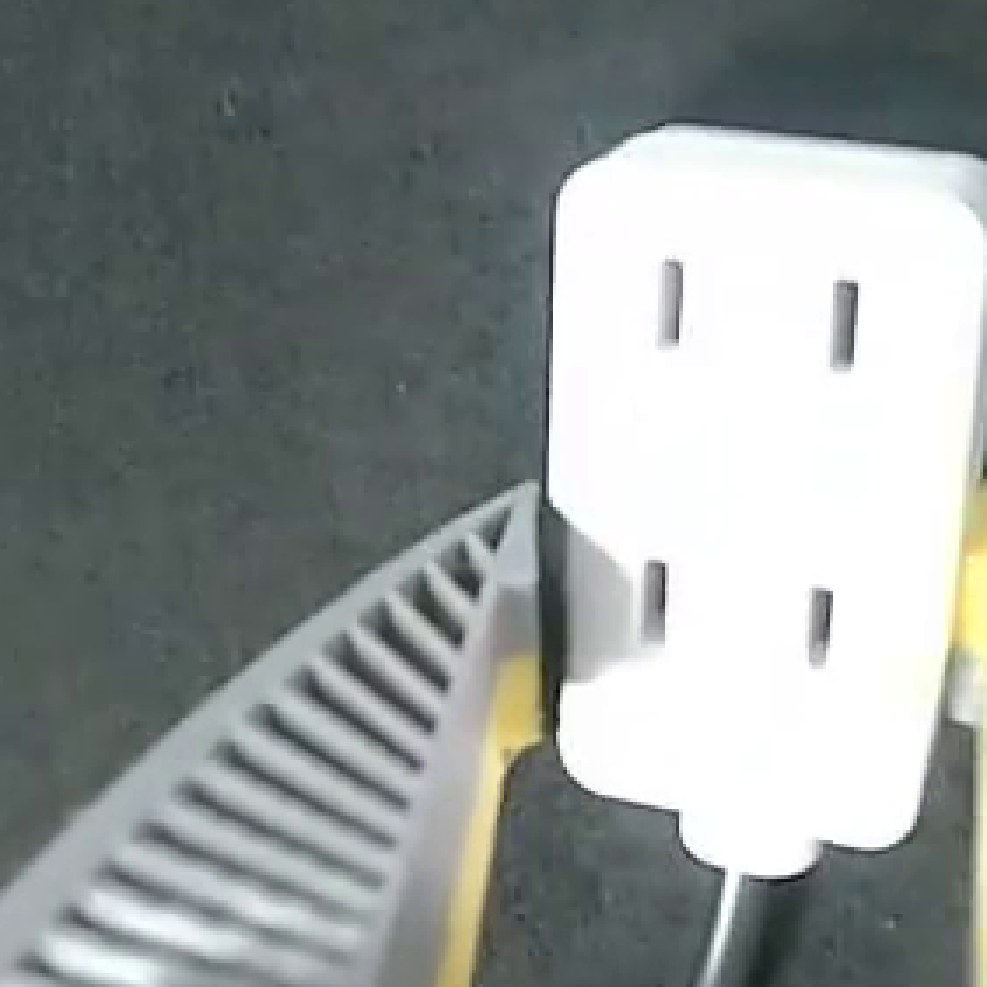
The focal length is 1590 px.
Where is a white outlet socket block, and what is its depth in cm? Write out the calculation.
Location: (778, 302)
Opposite edges: (550, 482), (964, 524)
Span in pixels = √((964 − 550)² + (524 − 482)²) = 416 px
True span ≈ 3.2 cm
Distance from the camera = focal length × true span / span in pixels = 1590 × 3.2 / 416 = 12.2 cm
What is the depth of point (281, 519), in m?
0.17
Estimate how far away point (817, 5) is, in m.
0.14
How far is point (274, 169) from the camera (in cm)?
15.6
